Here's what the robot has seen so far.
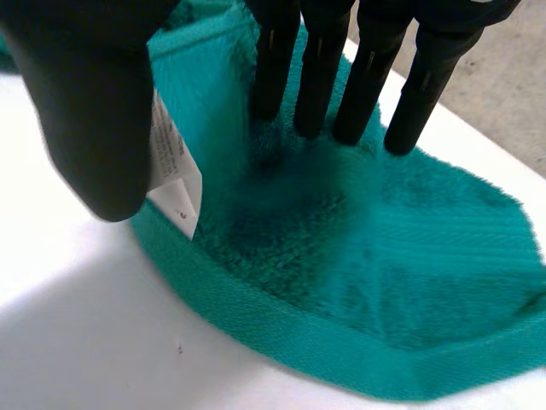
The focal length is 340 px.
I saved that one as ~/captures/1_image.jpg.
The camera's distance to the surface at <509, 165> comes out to 19.9 in.
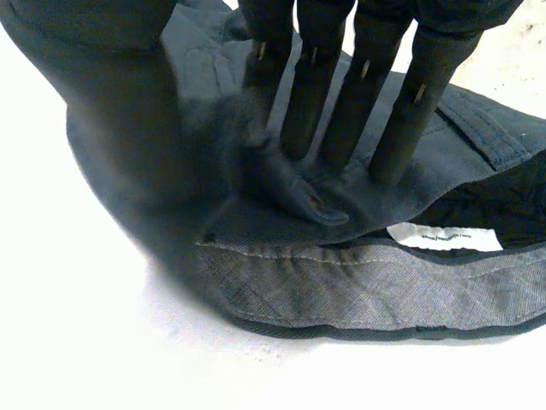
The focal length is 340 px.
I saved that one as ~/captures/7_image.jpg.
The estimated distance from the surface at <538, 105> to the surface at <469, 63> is 5.1 in.
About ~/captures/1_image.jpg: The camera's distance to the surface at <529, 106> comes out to 21.3 in.
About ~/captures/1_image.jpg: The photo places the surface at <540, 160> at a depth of 21.9 in.
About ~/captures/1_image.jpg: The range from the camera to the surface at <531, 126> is 21.6 in.
